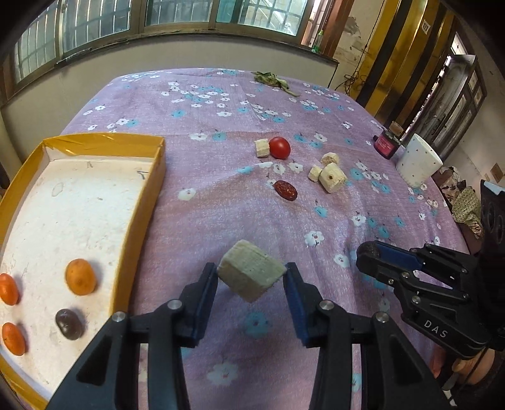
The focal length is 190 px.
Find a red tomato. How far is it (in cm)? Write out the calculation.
Pixel: (279, 147)
Opposite edges: (269, 148), (290, 148)
Size in pixels = 290 - 269 = 21 px
True size ≈ 2.8 cm
Depth = focal length * true size / size in pixels = 190 * 2.8 / 21 = 25.3 cm
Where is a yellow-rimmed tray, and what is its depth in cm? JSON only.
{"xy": [83, 195], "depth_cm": 16.5}
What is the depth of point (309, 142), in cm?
30.6
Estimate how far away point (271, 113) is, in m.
0.350
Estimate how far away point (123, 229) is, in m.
0.161
